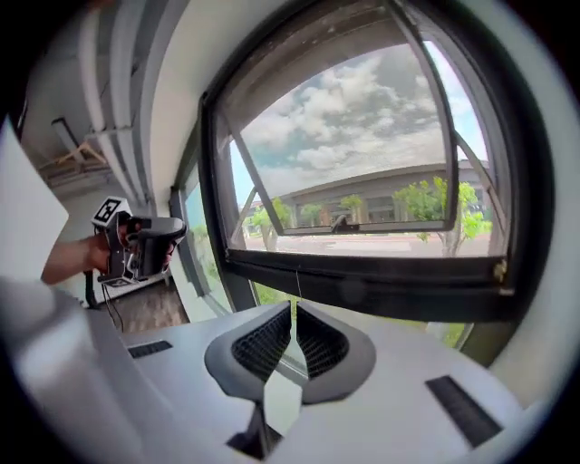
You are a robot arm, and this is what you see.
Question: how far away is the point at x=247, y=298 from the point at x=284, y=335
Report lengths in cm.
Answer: ~63.5 cm

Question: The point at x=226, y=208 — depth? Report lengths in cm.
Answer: ~53.6 cm

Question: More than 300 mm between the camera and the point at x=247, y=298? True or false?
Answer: true

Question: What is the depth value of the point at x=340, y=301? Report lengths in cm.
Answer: ~26.8 cm

